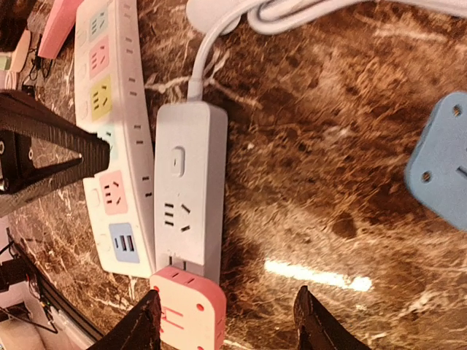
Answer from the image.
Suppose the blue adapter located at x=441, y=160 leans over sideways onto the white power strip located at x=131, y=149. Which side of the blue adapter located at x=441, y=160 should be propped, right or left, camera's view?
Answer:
Left.
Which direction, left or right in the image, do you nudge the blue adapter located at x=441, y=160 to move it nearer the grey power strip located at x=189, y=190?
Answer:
Left.
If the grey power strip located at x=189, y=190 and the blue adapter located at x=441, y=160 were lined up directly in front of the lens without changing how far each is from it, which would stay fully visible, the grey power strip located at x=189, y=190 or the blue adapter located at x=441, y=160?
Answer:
The blue adapter.
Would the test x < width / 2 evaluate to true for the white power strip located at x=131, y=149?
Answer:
Yes.
